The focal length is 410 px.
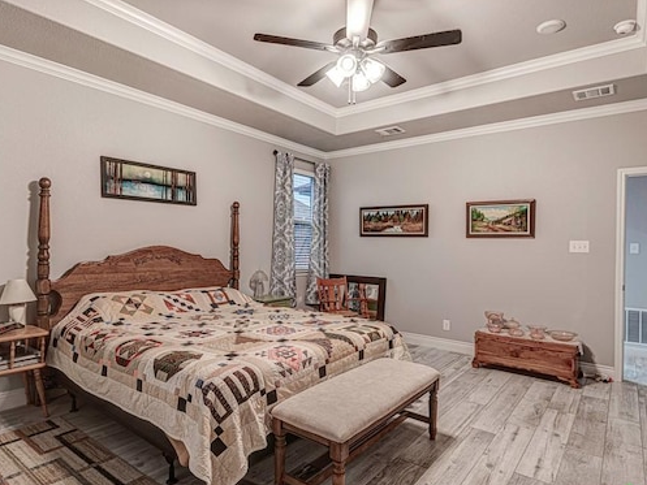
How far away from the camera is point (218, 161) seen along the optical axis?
181 inches

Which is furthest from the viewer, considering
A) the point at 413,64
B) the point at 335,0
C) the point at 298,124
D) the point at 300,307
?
the point at 300,307

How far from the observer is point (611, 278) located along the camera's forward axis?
13.2 feet

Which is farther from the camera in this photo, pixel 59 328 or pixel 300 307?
pixel 300 307

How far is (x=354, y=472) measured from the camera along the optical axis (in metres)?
2.30

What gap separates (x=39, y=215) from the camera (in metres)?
3.14

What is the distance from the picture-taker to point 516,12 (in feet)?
9.64

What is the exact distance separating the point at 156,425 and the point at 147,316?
1.45 m

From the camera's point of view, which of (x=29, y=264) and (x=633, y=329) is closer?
(x=29, y=264)

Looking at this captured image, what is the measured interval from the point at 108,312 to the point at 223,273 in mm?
1428

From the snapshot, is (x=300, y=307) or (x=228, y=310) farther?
(x=300, y=307)

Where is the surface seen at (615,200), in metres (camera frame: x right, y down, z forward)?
(2.84, -0.41, 4.01)

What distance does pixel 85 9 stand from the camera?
2.75 m

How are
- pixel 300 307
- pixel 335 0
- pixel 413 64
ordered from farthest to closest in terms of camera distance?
pixel 300 307 → pixel 413 64 → pixel 335 0

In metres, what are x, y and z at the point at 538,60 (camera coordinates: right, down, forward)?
(1.92, -1.63, 3.68)

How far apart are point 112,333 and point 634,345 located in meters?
5.64

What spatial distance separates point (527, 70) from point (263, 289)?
358cm

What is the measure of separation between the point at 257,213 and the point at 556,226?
3.37m

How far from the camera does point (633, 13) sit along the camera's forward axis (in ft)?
9.56

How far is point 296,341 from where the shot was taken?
2645mm

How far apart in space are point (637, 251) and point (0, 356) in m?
6.43

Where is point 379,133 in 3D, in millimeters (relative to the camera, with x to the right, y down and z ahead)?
(692, -1356, 5061)

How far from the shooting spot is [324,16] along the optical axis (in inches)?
119
